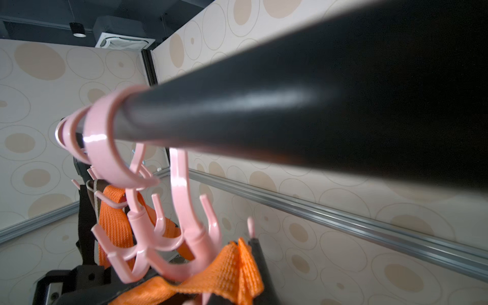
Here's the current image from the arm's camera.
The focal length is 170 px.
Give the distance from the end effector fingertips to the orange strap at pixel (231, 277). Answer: 26 mm
